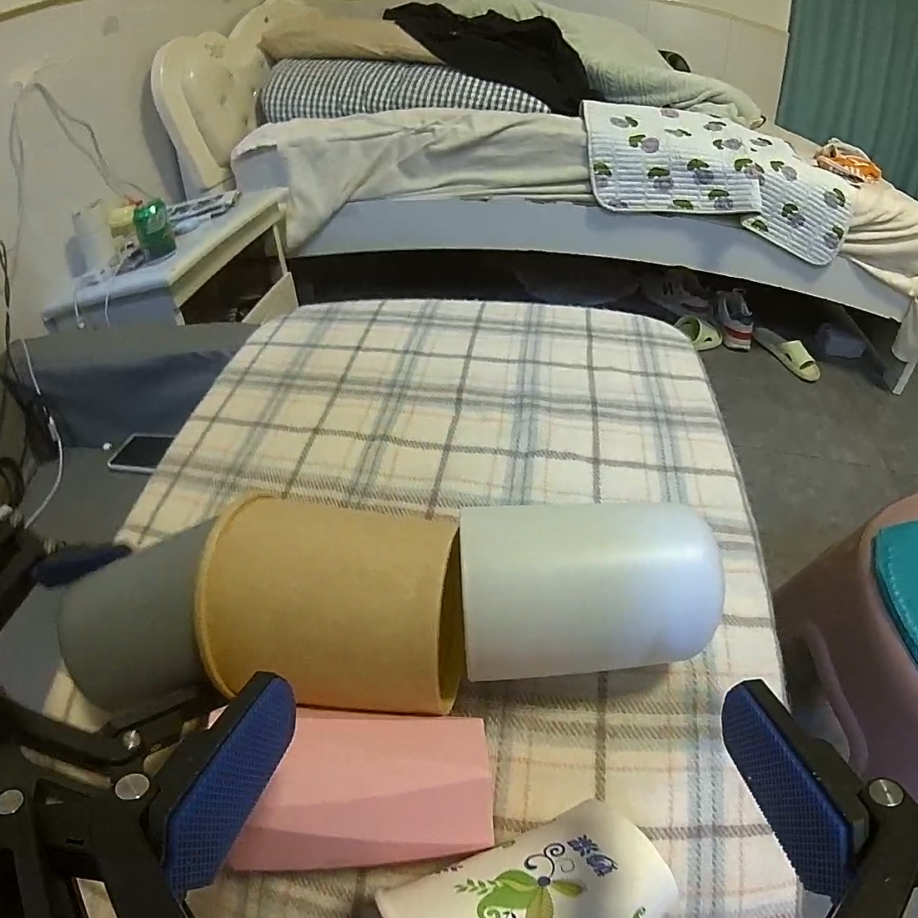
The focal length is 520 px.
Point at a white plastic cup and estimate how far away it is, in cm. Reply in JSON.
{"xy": [585, 592], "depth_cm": 17.7}
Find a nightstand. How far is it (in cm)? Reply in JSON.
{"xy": [178, 263], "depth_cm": 64.5}
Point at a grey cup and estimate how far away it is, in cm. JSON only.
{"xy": [128, 617], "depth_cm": 15.5}
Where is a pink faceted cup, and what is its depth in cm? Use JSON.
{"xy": [370, 792], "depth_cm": 14.1}
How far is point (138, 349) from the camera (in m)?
0.52
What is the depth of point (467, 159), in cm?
94.1
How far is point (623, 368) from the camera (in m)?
0.37
